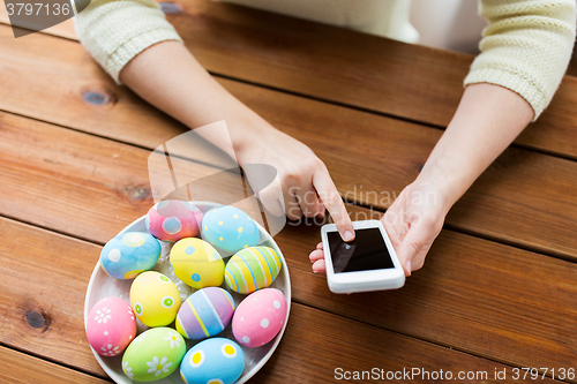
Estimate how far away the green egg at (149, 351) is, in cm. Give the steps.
Edges: (123, 354), (184, 354)
Actual size ≈ 8.0 cm
Size in the image = 184 - 123 = 61 px
Focal length ≈ 390 px
Depth = focal length * actual size / size in the image = 390 * 8.0 / 61 = 51.1 cm
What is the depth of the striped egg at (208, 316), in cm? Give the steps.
Edges: (177, 313), (233, 313)
Actual size ≈ 7.8 cm
Size in the image = 233 - 177 = 56 px
Depth = focal length * actual size / size in the image = 390 * 7.8 / 56 = 54.3 cm
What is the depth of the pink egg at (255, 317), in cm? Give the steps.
Edges: (259, 290), (259, 346)
Actual size ≈ 7.8 cm
Size in the image = 346 - 290 = 56 px
Depth = focal length * actual size / size in the image = 390 * 7.8 / 56 = 54.3 cm
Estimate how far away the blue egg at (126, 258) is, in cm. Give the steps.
Edges: (100, 254), (160, 254)
Actual size ≈ 8.9 cm
Size in the image = 160 - 100 = 60 px
Depth = focal length * actual size / size in the image = 390 * 8.9 / 60 = 57.9 cm
